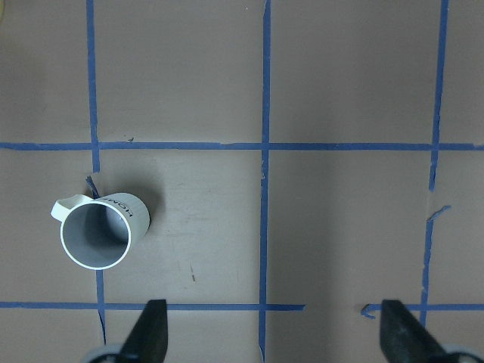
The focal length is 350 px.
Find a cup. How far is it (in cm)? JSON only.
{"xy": [101, 228], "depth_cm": 50.1}
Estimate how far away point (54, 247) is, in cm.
51.3
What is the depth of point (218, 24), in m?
0.477
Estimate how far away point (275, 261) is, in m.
0.514
